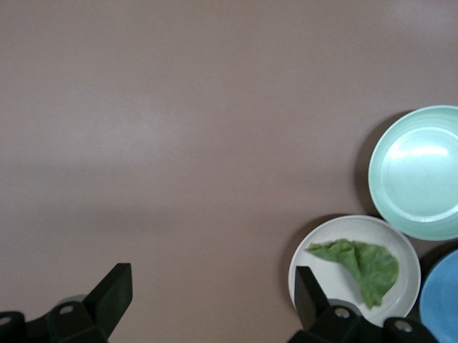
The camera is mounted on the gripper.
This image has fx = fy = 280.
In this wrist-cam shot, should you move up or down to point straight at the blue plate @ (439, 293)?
Down.
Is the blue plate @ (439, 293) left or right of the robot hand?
Right.
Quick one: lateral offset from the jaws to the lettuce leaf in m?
0.223 m right.
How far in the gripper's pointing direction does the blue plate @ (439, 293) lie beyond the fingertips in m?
0.254 m.
